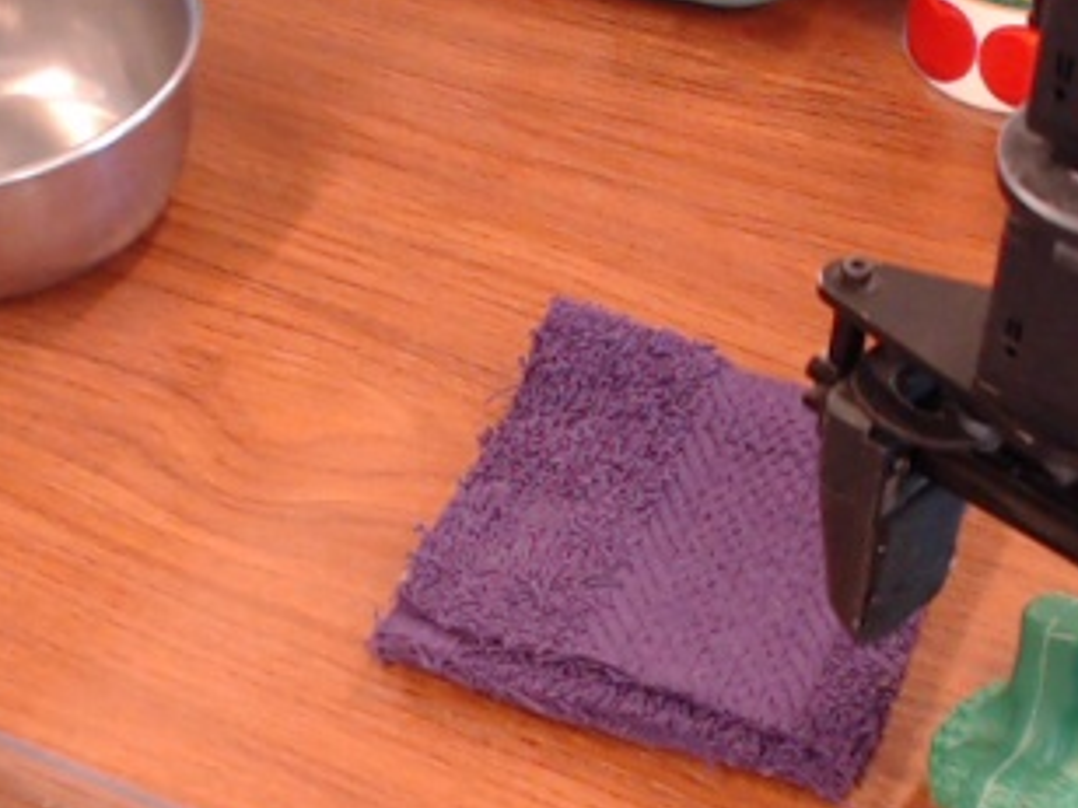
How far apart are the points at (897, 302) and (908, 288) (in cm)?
0.5
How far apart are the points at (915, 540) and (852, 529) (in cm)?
1.6
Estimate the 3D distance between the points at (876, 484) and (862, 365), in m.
0.020
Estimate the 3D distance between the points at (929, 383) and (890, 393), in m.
0.008
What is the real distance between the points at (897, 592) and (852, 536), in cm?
2.0
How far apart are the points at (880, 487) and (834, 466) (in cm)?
1.0
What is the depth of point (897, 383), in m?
0.358
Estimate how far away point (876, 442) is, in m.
0.356
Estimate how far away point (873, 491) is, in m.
0.362
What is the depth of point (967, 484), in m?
0.358
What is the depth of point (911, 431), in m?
0.359
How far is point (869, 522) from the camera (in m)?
0.366
